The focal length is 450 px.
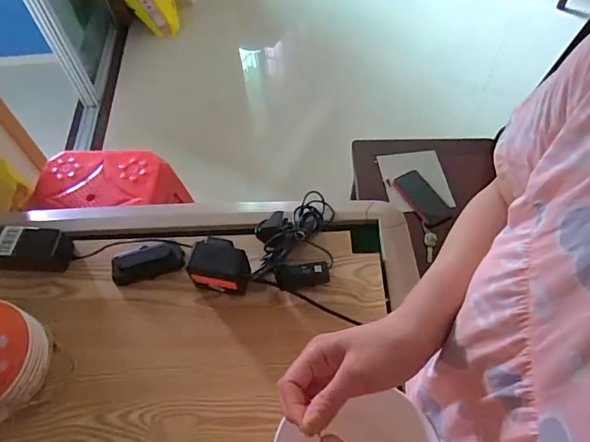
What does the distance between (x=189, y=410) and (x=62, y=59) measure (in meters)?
1.960

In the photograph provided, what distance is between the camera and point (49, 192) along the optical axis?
104.6cm

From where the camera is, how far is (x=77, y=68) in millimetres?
2059

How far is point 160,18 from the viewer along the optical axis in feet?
7.578

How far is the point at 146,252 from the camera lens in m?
0.689

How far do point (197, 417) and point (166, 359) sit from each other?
9.7 cm

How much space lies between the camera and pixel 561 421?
10.28 inches

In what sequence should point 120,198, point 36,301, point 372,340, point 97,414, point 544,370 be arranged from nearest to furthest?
1. point 544,370
2. point 372,340
3. point 97,414
4. point 36,301
5. point 120,198

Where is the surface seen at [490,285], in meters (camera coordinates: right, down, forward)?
(0.142, 0.047, 0.324)

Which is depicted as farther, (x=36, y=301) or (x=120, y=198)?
(x=120, y=198)

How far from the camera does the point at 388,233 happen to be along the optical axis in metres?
0.718

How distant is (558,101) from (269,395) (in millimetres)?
465

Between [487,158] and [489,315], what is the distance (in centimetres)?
96.4

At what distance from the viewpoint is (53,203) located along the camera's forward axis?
1.032 meters

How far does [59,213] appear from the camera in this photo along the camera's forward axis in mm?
789

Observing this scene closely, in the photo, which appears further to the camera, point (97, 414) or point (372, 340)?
point (97, 414)

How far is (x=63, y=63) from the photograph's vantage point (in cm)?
206.3

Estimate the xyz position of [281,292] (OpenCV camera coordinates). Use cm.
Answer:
(-2.0, 10.6, 65.6)

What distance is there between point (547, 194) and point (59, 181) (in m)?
1.052

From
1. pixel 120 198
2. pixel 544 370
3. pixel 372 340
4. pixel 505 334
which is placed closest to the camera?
pixel 544 370

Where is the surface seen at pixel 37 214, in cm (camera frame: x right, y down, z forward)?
(-46.1, -1.0, 80.6)

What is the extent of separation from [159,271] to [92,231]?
0.496 feet

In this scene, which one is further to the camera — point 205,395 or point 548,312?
point 205,395
